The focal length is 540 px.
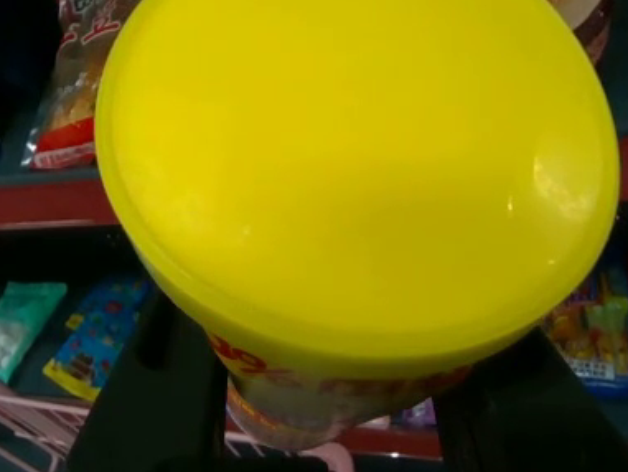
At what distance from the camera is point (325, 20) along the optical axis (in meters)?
0.067

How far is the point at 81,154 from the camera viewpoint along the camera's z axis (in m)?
0.469

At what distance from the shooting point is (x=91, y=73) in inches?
18.53

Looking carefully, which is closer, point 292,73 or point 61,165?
point 292,73

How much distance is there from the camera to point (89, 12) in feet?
1.637

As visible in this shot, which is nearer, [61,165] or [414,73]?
[414,73]

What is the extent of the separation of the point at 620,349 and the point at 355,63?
0.688m

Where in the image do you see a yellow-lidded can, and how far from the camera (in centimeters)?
(355, 152), 6.1 centimeters

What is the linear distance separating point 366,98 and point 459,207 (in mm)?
17

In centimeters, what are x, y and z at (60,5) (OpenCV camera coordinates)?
(-25.8, -23.4, 52.5)

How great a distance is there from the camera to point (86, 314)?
0.911m

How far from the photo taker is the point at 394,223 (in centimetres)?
5.8

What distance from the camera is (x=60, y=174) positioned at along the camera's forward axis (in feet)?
1.535

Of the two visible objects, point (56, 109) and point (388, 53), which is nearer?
point (388, 53)

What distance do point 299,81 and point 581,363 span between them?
2.194 feet

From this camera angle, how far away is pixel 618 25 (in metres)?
0.449

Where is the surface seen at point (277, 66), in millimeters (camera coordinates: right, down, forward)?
(-4, -20, 64)
